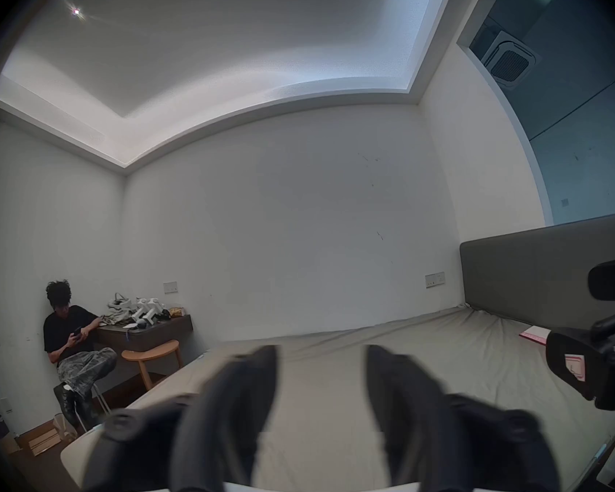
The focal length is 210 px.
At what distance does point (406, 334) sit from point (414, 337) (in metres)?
0.078

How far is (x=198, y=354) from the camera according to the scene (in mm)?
1487

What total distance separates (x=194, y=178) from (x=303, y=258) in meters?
1.233

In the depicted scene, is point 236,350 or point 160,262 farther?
point 160,262

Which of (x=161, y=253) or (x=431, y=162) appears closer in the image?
(x=431, y=162)

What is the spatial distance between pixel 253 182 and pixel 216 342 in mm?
1323

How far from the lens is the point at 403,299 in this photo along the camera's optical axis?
1363 millimetres

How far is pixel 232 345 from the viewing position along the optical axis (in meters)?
1.366

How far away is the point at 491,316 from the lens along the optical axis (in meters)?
0.903

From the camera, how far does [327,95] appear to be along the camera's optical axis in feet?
4.708

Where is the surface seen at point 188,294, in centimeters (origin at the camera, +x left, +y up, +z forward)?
(101.6, -39.3, 154.1)

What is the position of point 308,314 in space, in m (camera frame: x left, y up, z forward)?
(-0.004, -0.486, 1.424)

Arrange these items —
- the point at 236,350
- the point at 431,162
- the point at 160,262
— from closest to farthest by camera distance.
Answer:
1. the point at 236,350
2. the point at 431,162
3. the point at 160,262

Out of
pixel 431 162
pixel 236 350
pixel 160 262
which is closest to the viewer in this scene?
pixel 236 350

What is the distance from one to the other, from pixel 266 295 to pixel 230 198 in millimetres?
817

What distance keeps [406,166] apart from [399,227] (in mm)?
518

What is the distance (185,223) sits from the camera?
1602 millimetres

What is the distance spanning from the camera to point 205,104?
154.9 centimetres

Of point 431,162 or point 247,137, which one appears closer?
point 431,162

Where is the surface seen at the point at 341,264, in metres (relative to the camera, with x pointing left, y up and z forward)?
(-0.237, -0.127, 1.436)

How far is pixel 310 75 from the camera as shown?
145.1 cm

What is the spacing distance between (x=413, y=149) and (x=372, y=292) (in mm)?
1223

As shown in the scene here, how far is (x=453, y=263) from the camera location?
4.395 feet
